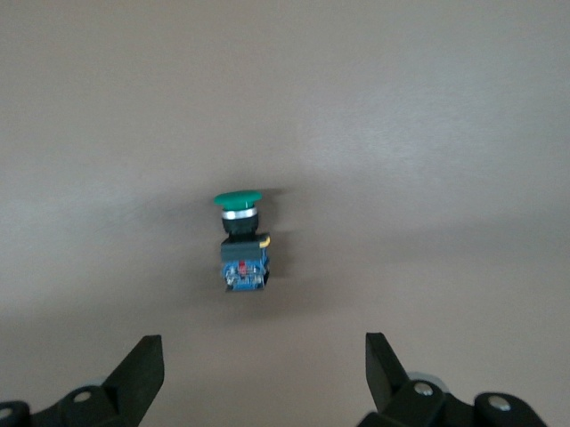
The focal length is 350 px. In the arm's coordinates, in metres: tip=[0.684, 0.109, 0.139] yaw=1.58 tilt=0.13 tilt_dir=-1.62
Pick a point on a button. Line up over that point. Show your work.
Button: pixel (241, 241)
Going straight down, the gripper lands at: (294, 264)
Offset right in the picture ≈ -0.042 m
Offset up in the picture ≈ 0.025 m
Picture right, in the arm's axes = (cos(yaw), sin(yaw)) = (cos(1.58), sin(1.58)) = (-0.009, 1.000)
Picture up, in the arm's axes = (-sin(yaw), cos(yaw)) = (-1.000, -0.009)
Move = offset right × picture right + offset up × picture up = -0.042 × (-0.009, 1.000) + 0.025 × (-1.000, -0.009) = (-0.025, -0.042) m
Goal = tip + move = (0.684, 0.109) + (-0.025, -0.042) = (0.659, 0.067) m
Length of the move = √((-0.025)² + (-0.042)²) = 0.049 m
Lined up before moving (within 0.02 m)? 0.049 ≥ 0.02, so no
